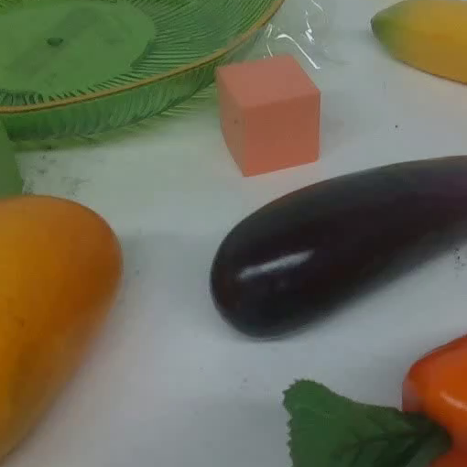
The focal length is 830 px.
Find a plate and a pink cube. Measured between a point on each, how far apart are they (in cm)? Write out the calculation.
Plate: at (50, 21), depth ≈ 46.1 cm
Pink cube: at (270, 97), depth ≈ 33.4 cm
Difference in the image plane ≈ 13.9 cm
Depth difference = 46.1 − 33.4 = 12.7 cm
Distance = √(difference in the image plane² + depth difference²) = √(13.9² + 12.7²) = 18.8 cm
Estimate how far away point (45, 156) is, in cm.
37.1
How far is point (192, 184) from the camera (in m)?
0.355
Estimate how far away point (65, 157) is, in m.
0.370
